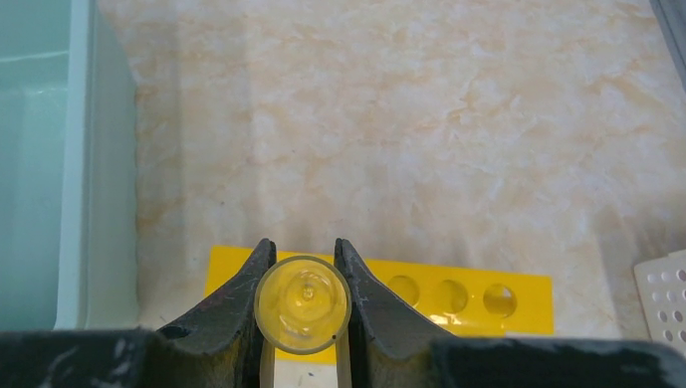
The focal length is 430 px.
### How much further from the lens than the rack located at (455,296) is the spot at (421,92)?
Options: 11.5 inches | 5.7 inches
5.7 inches

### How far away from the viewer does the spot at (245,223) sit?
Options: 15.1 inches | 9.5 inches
15.1 inches

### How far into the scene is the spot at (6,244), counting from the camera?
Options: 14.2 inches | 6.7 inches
14.2 inches

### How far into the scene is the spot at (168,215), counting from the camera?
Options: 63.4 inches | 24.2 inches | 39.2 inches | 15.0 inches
15.0 inches

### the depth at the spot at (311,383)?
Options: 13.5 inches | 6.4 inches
13.5 inches

